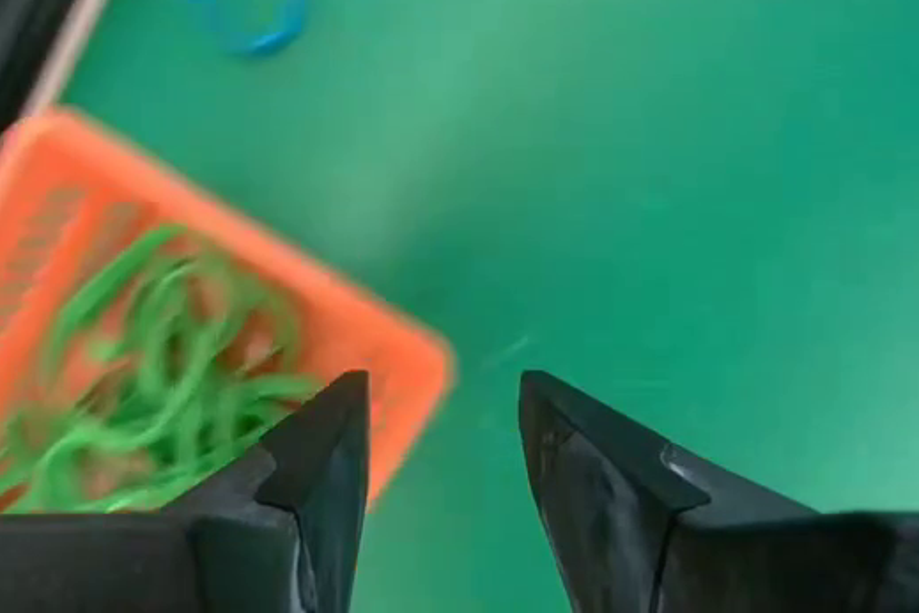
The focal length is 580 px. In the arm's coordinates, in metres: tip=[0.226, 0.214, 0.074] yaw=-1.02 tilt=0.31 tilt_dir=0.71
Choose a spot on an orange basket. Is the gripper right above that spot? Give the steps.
Orange basket: at (30, 312)
Spot straight below the gripper: (441, 381)
Gap right in the picture: about -0.115 m
Gap up in the picture: about 0.015 m
Picture right, in the arm's axes = (cos(yaw), sin(yaw)) = (cos(-1.02), sin(-1.02)) = (0.523, -0.852)
Picture up, in the arm's axes = (-sin(yaw), cos(yaw)) = (0.852, 0.523)
Move = gap right * picture right + gap up * picture up = -0.115 * (0.523, -0.852) + 0.015 * (0.852, 0.523) = (-0.047, 0.106) m
New position = tip + move = (0.226, 0.214) + (-0.047, 0.106) = (0.179, 0.320) m
Length of the move = sqrt((-0.047)^2 + 0.106^2) = 0.116 m
Lined up (within 0.02 m)? 0.116 >= 0.02, so no
